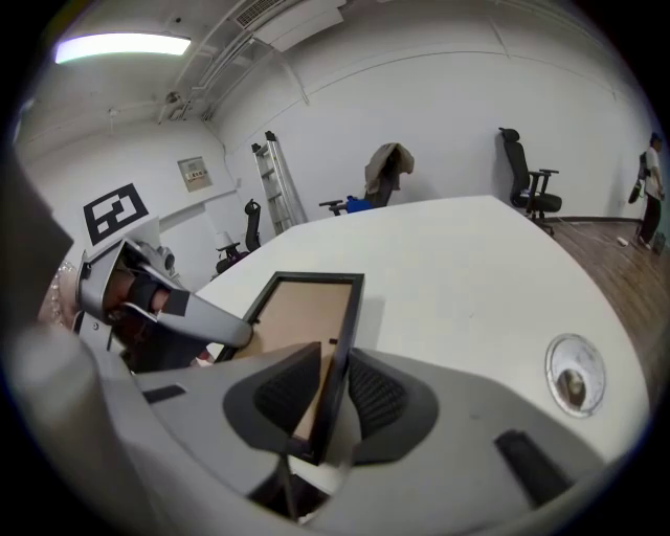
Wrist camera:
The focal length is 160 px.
distance from the surface at <402, 168> to the surface at <402, 200> is roughly twenty-six inches
Between the surface at <464, 352> and the surface at <402, 200>, the one more in the foreground is the surface at <464, 352>.
In this image, the depth of the surface at <427, 216> is roughly fourteen inches.
A straight line from the surface at <464, 352> to the surface at <226, 315> would be eight inches long.
The 3D distance between the surface at <427, 216> and the surface at <284, 182> comes to eighty-four inches.
